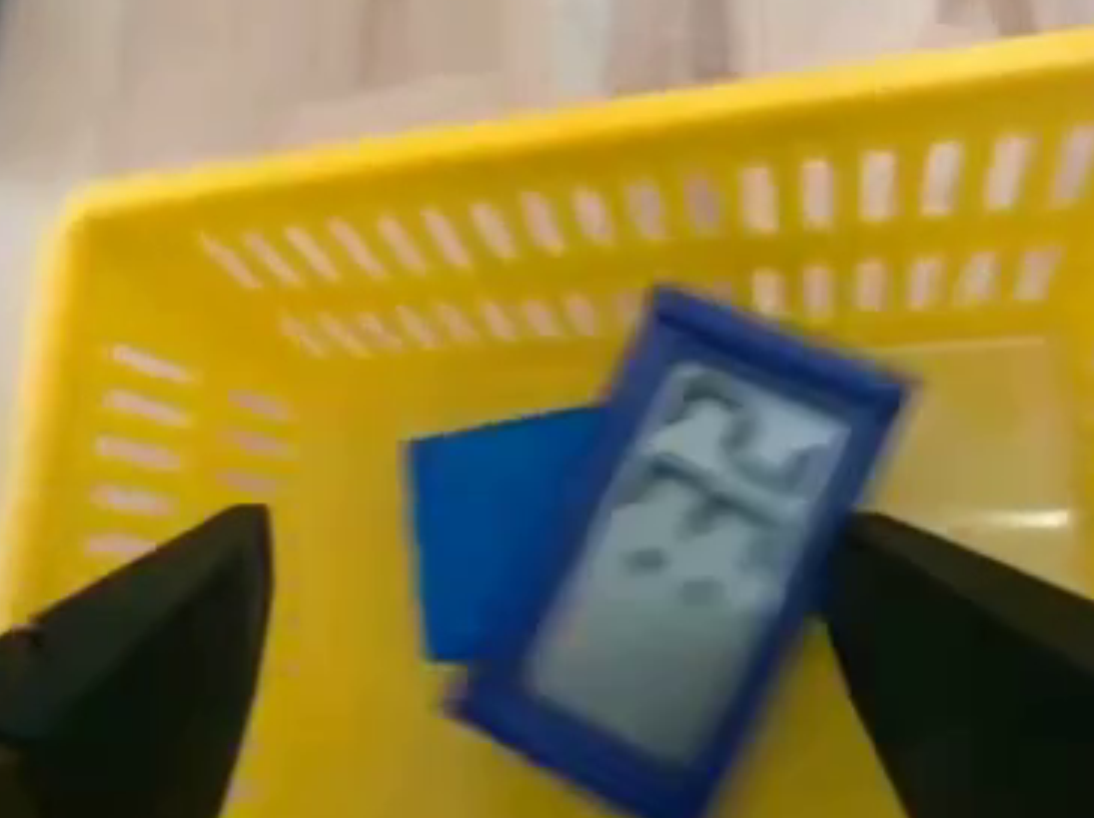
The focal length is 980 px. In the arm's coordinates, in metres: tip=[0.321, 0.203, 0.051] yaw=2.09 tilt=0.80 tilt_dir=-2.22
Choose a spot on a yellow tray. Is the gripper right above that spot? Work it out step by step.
Yellow tray: pixel (388, 226)
Where the gripper would land: (638, 609)
Error right in the image ~ -0.023 m
Error up in the image ~ 0.049 m
Image right, in the arm's axes = (cos(yaw), sin(yaw)) = (cos(2.09), sin(2.09)) = (-0.496, 0.868)
Image up, in the arm's axes = (-sin(yaw), cos(yaw)) = (-0.868, -0.496)
Move = error right * image right + error up * image up = -0.023 * (-0.496, 0.868) + 0.049 * (-0.868, -0.496) = (-0.031, -0.044) m
Goal = tip + move = (0.321, 0.203) + (-0.031, -0.044) = (0.290, 0.159) m
Length of the move = sqrt((-0.031)**2 + (-0.044)**2) = 0.054 m
Lined up (within 0.02 m)? 0.054 >= 0.02, so no
